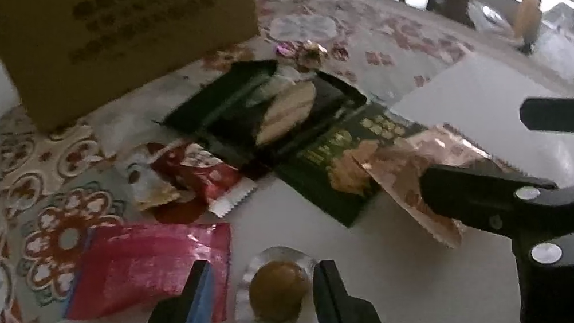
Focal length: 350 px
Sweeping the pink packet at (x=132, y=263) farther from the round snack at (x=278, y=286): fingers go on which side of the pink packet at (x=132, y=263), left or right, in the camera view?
Right
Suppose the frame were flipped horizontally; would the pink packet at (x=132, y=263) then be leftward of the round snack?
No
